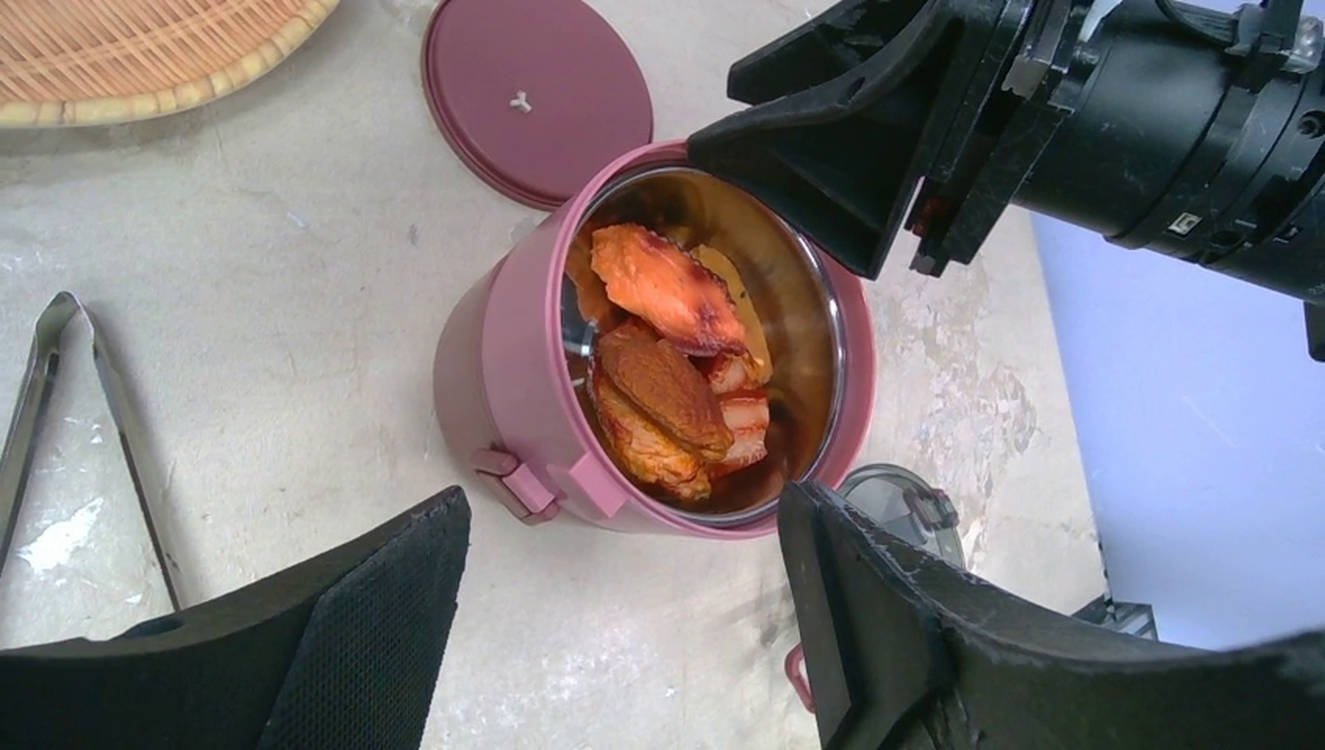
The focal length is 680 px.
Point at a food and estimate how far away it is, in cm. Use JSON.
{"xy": [664, 288], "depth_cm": 26.9}
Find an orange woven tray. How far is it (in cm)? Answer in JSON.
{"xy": [108, 61], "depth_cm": 27.3}
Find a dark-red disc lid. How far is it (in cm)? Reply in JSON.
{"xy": [536, 89], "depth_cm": 38.5}
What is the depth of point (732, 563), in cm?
42.8
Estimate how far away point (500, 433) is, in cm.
25.1
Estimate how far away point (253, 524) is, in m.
0.29
